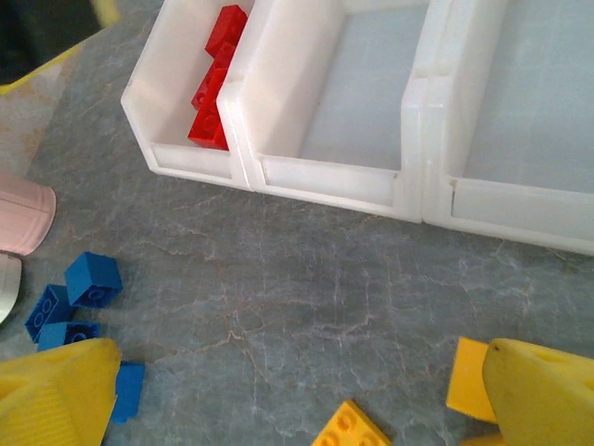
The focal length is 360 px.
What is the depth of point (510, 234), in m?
0.172
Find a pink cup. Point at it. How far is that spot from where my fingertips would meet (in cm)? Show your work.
Where the fingertips would meet: pixel (302, 356), depth ≈ 9.3 cm
Pink cup: pixel (28, 203), depth ≈ 41.7 cm
Forward = object depth - fingertip depth = 41.7 - 9.3 = 32.4 cm
Right of the fingertips ≈ -31.7 cm
Down from the fingertips ≈ -5.4 cm
Total distance = √(forward² + right² + down²) = √(32.4² + (-31.7)² + (-5.4)²) = 45.6 cm
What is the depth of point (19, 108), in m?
0.563
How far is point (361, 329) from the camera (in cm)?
22.3
